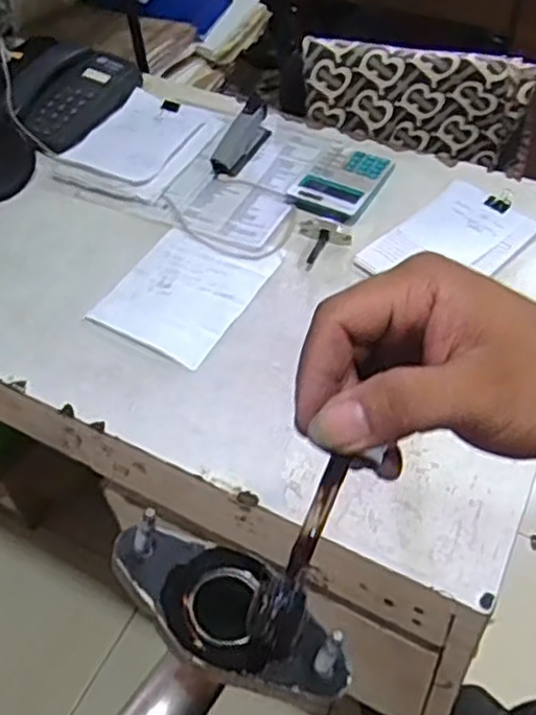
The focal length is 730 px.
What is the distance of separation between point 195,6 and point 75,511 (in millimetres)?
1072

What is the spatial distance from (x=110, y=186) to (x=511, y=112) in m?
0.603

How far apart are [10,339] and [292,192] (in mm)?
405

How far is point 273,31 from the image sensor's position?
171.4 cm

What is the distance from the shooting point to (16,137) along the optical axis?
1048 millimetres

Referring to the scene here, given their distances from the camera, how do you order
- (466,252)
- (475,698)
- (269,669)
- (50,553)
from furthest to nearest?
(50,553)
(475,698)
(466,252)
(269,669)

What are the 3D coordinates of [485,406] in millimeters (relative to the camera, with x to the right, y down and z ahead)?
(76, 17, 255)

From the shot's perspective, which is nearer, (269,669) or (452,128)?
(269,669)

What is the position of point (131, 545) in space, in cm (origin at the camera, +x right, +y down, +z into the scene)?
(-4.8, 6.6, 27.5)

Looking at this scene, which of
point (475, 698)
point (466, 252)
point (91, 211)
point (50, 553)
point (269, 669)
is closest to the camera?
point (269, 669)

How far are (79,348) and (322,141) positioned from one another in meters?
0.473

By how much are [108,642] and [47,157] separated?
895 millimetres

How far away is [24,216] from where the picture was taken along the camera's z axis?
102.4 centimetres

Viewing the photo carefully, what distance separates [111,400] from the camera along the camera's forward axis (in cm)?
83.1

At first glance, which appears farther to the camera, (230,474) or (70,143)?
(70,143)

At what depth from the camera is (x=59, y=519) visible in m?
1.469

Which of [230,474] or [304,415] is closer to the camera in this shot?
[304,415]

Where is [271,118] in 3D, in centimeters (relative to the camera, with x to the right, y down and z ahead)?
(0.4, -36.6, 107.9)

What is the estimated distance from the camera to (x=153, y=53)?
1423mm

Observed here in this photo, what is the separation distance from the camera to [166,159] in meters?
1.088

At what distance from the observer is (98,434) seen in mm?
822

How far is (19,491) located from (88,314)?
2.238ft

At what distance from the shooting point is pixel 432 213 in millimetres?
921
